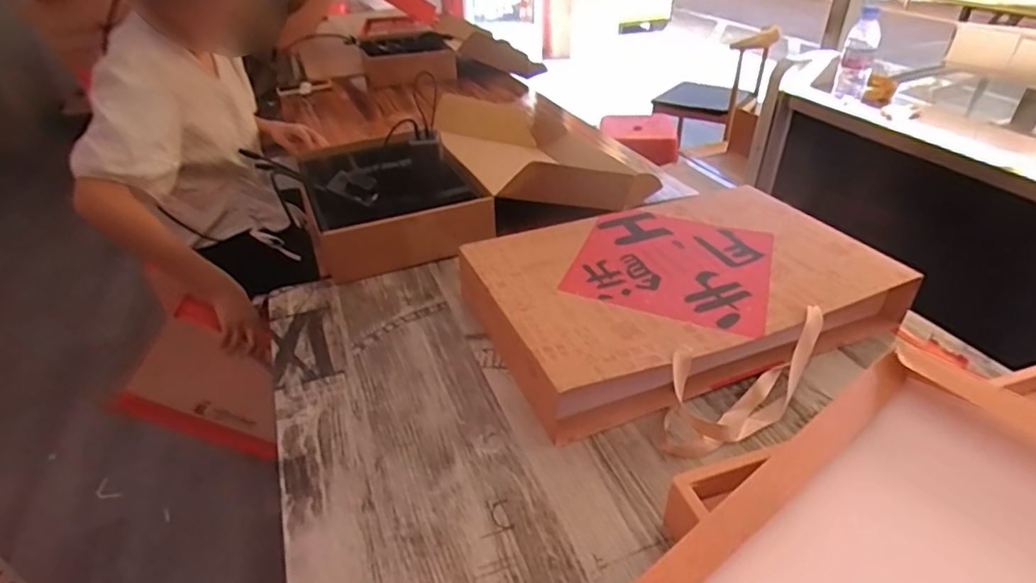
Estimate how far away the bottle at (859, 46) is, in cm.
114.9
